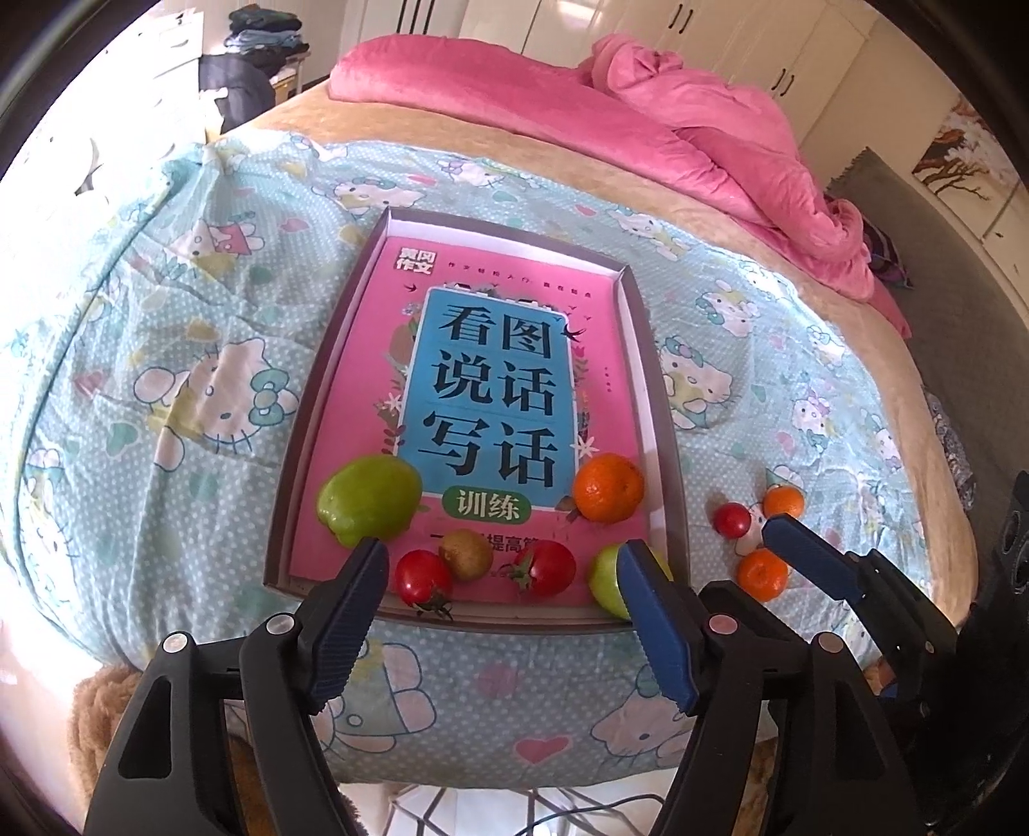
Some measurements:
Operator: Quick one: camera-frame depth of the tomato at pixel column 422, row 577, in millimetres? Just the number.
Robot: 171
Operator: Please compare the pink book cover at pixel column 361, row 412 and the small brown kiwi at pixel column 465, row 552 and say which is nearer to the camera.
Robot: small brown kiwi
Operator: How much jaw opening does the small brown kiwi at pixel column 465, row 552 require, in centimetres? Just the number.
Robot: 2.4
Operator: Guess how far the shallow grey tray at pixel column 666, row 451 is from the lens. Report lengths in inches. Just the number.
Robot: 9.9
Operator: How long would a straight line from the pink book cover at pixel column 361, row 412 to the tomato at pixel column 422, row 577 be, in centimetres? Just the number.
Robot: 10.8
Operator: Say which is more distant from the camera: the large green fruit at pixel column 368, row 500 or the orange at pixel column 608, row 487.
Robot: orange
